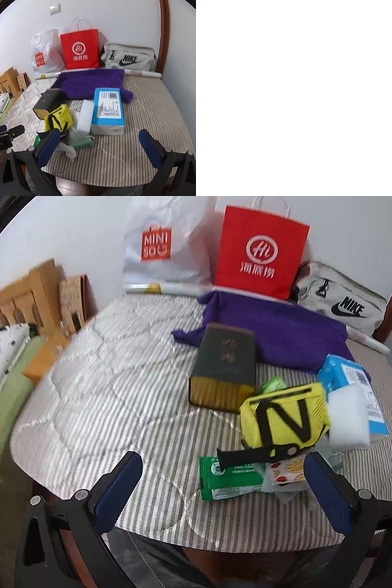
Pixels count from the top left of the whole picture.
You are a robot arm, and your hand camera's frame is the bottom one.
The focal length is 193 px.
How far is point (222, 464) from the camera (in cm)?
21.1
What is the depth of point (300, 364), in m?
0.330
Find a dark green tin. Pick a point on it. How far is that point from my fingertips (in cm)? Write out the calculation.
Where the fingertips would meet: pixel (223, 448), depth ≈ 13.1 cm
Dark green tin: pixel (225, 364), depth ≈ 23.3 cm
Ahead = object depth − fingertip depth = 23.3 − 13.1 = 10.2 cm
Right of the fingertips ≈ 0.3 cm
Down from the fingertips ≈ -7.6 cm
Straight-line distance = √(ahead² + right² + down²) = √(10.2² + 0.3² + (-7.6)²) = 12.7 cm
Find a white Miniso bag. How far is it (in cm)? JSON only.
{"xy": [167, 240], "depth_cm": 34.1}
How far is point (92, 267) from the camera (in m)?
0.497
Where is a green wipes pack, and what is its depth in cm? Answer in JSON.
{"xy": [230, 477], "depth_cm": 21.0}
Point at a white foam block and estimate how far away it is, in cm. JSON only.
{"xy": [349, 415], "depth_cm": 20.4}
